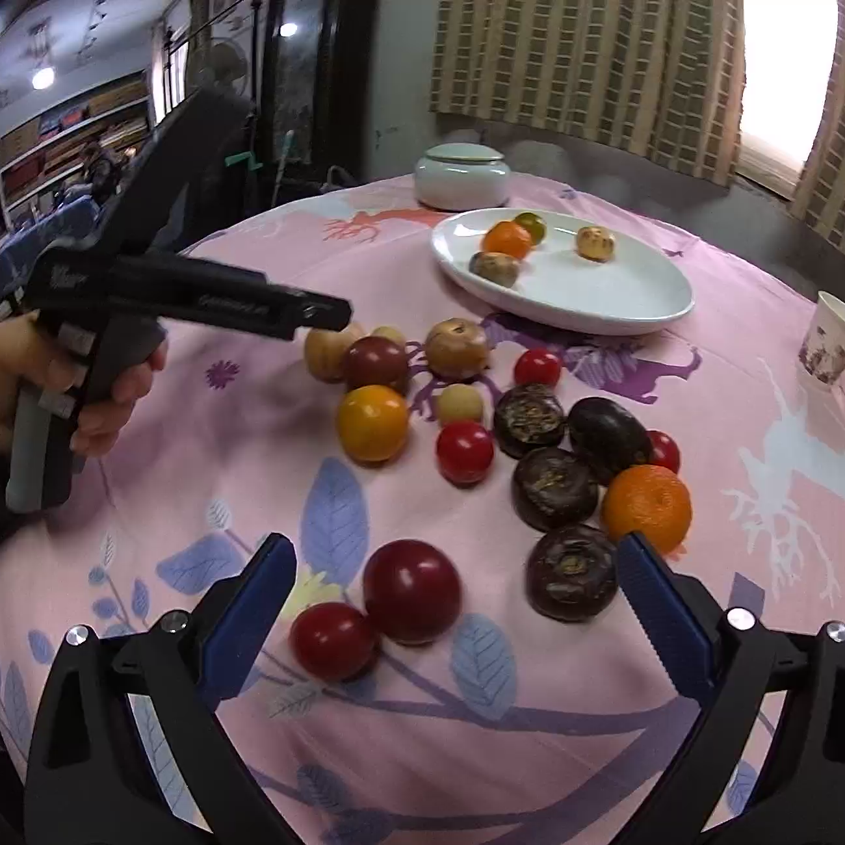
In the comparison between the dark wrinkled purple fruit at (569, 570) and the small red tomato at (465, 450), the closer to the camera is the dark wrinkled purple fruit.
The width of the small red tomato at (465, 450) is 1 inch.
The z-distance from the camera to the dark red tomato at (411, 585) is 5 inches.
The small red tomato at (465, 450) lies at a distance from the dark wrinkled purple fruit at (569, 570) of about 3 inches.
